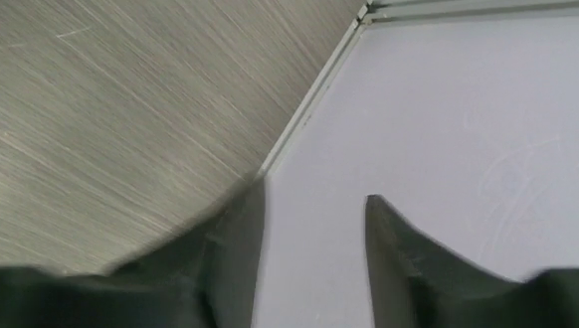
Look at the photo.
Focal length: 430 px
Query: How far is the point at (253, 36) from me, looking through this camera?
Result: about 18.9 inches
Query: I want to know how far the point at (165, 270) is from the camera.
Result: about 3.2 inches
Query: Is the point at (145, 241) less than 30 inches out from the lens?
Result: yes
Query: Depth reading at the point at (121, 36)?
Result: about 15.4 inches
